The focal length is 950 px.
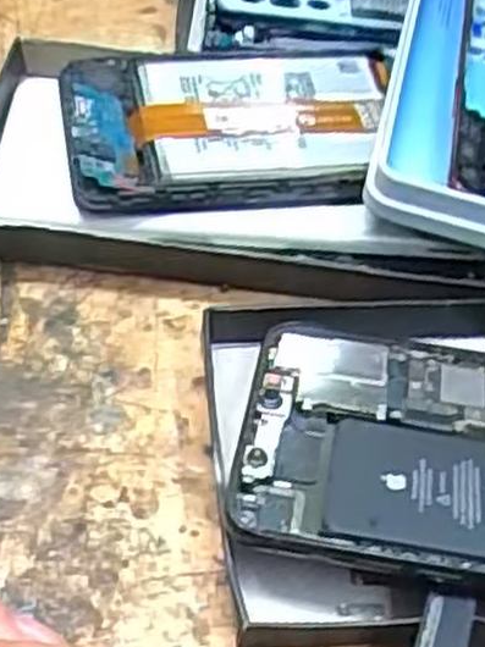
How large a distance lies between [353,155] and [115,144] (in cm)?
7.3

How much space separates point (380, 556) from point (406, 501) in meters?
0.017

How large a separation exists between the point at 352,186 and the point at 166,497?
0.377ft

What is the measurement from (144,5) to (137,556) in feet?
0.776

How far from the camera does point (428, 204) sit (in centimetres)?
27.0

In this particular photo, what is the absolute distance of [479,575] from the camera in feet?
0.677

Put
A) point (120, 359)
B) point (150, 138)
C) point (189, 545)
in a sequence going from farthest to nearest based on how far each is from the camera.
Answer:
point (150, 138) > point (120, 359) > point (189, 545)

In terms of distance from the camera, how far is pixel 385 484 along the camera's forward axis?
22.4 cm

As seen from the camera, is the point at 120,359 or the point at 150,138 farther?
the point at 150,138

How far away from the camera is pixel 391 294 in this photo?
27.8cm

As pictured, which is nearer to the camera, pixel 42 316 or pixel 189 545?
pixel 189 545

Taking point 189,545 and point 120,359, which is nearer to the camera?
point 189,545

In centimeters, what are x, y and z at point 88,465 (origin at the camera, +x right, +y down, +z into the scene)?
(-4.0, 3.7, 24.7)

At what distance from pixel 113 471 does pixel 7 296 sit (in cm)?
7.0

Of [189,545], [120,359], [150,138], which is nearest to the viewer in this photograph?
[189,545]

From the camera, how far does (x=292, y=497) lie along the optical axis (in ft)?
0.741

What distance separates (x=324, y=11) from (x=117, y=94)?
0.296 ft

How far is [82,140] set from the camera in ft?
0.973

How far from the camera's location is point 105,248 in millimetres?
283

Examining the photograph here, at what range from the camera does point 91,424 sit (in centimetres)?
25.5

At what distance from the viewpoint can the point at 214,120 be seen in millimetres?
309

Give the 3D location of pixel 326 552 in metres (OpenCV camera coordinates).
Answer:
(0.019, 0.052, 0.212)

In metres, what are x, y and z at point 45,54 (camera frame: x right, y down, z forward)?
(-0.067, -0.091, 0.340)
